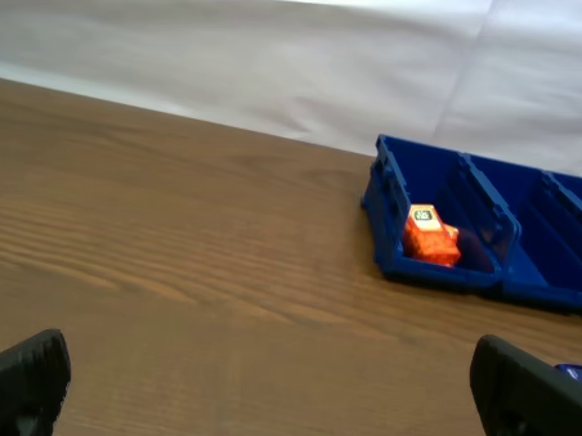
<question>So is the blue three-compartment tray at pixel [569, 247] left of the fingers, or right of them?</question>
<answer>right</answer>
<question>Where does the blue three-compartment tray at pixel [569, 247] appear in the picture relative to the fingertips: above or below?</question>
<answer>above</answer>
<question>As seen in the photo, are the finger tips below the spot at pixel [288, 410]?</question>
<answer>no</answer>
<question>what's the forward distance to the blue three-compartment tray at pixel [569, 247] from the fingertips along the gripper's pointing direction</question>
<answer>299 millimeters</answer>
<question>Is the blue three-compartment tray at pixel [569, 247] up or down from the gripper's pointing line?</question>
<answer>down</answer>
